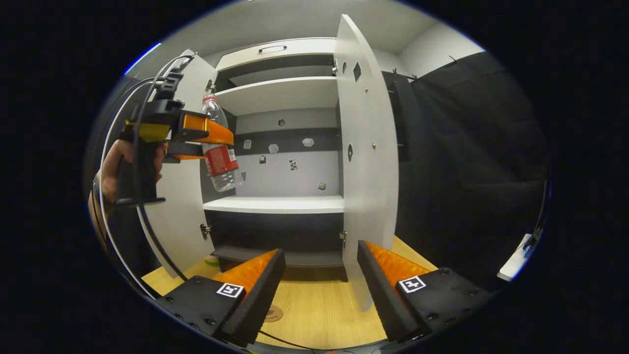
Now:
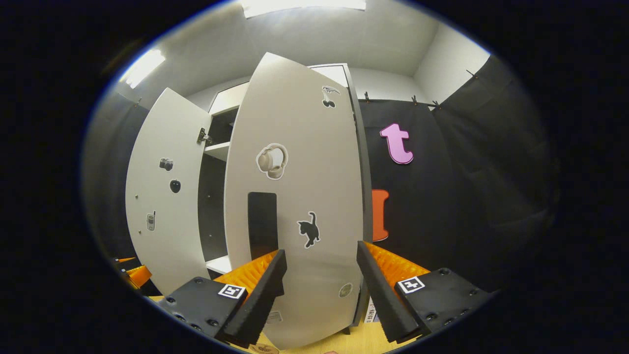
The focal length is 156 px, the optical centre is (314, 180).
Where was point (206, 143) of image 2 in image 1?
[212, 91]
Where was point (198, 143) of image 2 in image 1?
[206, 91]
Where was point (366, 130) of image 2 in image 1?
hidden
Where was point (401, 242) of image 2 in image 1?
hidden
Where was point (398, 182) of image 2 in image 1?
hidden
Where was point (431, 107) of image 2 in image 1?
[410, 79]
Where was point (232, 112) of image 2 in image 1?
[233, 70]
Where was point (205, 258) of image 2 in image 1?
[203, 201]
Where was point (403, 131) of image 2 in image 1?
hidden
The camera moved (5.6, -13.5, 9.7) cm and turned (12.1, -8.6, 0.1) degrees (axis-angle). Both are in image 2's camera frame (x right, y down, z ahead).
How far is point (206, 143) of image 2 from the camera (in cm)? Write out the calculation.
In image 1: (212, 91)
Lens distortion: too large to triangulate
Depth ≈ 44.1 cm
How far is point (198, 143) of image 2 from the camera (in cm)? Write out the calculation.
In image 1: (206, 91)
Lens distortion: too large to triangulate
Depth ≈ 40.1 cm
